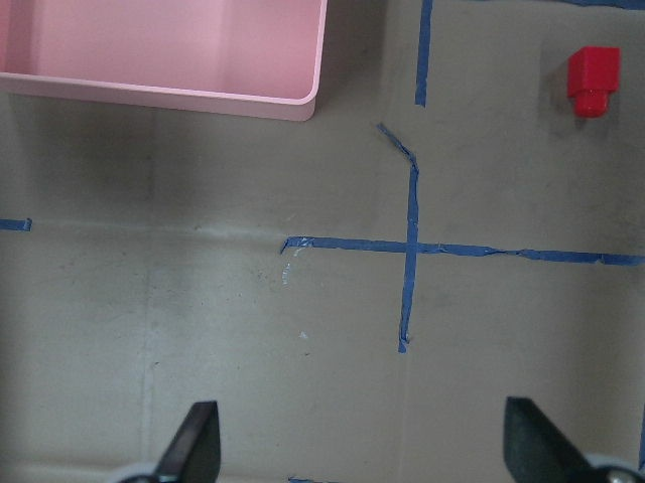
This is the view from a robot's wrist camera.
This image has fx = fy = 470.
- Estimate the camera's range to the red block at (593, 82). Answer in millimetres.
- 404 millimetres
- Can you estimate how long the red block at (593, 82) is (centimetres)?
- 6.1 centimetres
